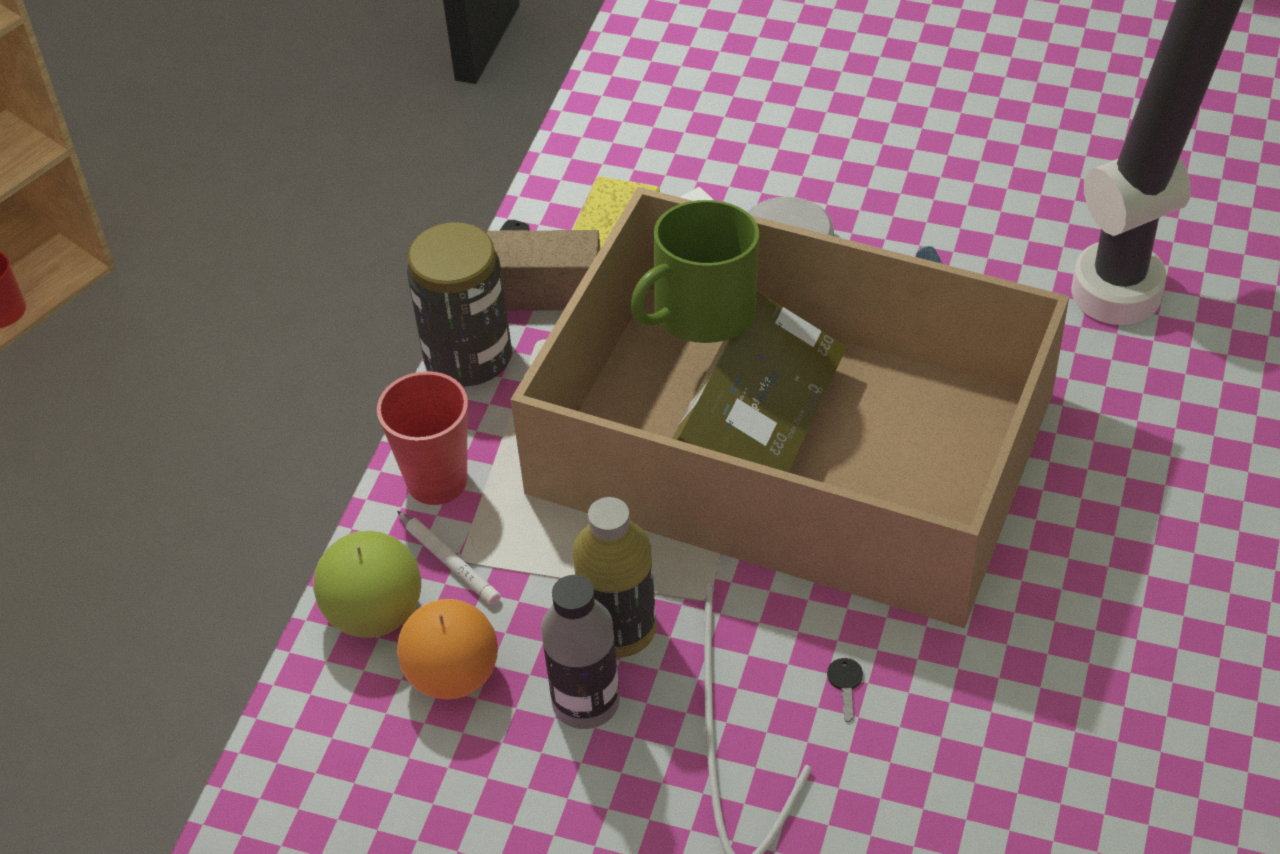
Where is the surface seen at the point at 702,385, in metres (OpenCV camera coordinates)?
(0.052, -0.034, 1.657)

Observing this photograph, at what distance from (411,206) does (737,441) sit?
1684mm

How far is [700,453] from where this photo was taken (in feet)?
5.02

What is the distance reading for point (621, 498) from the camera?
63.58 inches

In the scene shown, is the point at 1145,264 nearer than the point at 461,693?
No

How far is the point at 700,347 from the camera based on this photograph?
176.0cm

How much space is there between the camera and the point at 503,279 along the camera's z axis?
1.77 m

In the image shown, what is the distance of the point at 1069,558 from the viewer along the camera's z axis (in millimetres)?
1601

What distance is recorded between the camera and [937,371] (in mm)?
1729

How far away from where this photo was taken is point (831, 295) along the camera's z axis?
1.72 metres

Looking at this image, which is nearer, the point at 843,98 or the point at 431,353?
the point at 431,353

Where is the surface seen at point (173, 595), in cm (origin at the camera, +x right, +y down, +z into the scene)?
(-63.6, 23.0, 272.4)

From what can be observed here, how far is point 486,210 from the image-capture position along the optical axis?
125.48 inches

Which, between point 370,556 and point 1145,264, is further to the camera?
point 1145,264

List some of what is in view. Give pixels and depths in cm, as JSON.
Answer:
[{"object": "key", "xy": [845, 681], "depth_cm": 153.2}]

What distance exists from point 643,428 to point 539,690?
27.0 centimetres

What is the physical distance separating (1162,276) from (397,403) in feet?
2.22

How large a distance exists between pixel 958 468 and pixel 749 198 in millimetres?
375
